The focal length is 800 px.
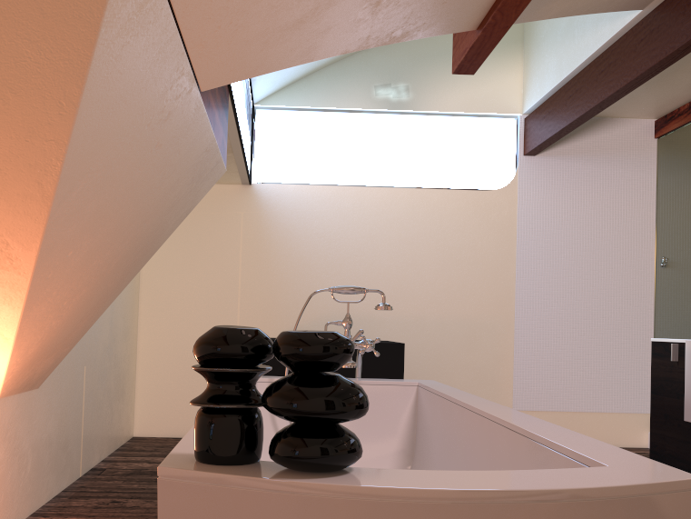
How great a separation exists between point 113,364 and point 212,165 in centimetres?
226

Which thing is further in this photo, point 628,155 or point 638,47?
point 628,155

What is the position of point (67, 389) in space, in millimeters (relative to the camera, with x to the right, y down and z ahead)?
(-1402, 654, 3971)

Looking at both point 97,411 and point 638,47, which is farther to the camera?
point 97,411

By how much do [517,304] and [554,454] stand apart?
471 centimetres

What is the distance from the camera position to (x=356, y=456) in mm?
1128

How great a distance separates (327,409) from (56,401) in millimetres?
3049

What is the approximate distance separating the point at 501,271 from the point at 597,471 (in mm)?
5012

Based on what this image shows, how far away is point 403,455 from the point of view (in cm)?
303

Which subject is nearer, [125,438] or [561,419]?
[125,438]

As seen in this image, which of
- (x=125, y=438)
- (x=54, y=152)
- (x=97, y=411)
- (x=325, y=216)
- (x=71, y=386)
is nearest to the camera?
(x=54, y=152)

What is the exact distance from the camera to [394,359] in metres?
4.93

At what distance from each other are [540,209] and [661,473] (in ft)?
16.9

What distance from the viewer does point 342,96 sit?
6226 millimetres

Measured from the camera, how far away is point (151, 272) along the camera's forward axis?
595cm

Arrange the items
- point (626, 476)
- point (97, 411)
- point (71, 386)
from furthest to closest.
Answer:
1. point (97, 411)
2. point (71, 386)
3. point (626, 476)

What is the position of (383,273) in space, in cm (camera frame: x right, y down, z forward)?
(29, 10, 609)

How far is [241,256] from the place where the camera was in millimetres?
6016

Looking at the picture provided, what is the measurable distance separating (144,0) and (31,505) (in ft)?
8.45

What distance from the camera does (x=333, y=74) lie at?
6.24 meters

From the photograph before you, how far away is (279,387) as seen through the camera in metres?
1.12

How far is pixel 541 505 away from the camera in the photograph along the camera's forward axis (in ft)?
3.51

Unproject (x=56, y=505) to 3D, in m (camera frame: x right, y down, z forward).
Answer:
(-1.33, 1.13, 3.60)
